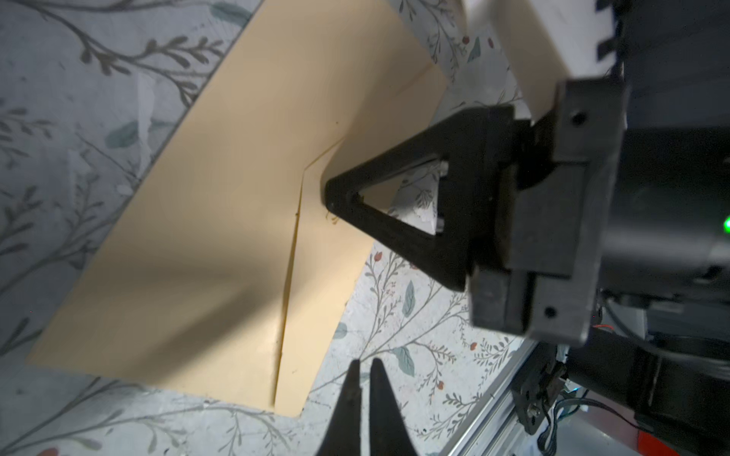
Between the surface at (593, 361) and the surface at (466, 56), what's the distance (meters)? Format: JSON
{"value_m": 0.303}
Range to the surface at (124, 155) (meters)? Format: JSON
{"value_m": 0.099}
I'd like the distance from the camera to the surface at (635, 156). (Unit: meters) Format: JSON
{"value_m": 0.078}
